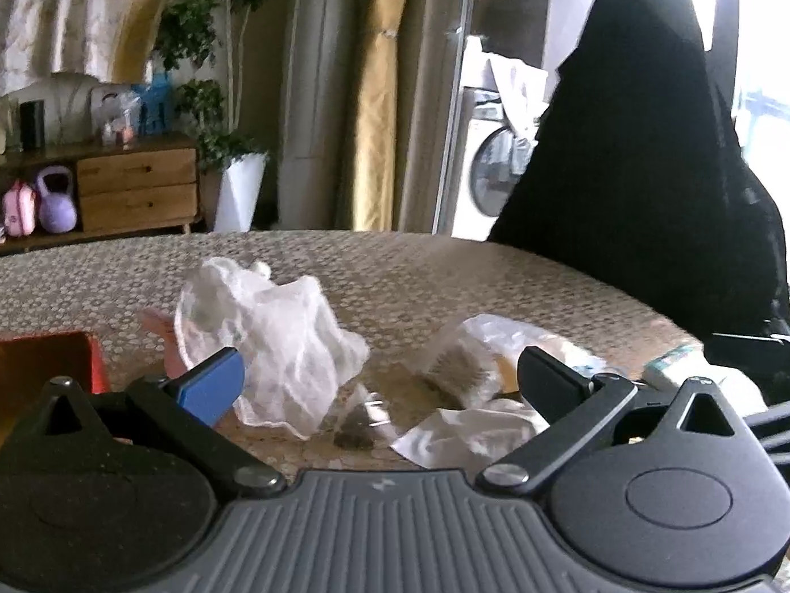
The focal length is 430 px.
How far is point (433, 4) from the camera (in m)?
1.489
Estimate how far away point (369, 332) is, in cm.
48.0
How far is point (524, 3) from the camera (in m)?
2.052
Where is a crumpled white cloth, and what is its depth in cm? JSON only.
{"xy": [277, 341], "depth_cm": 32.4}
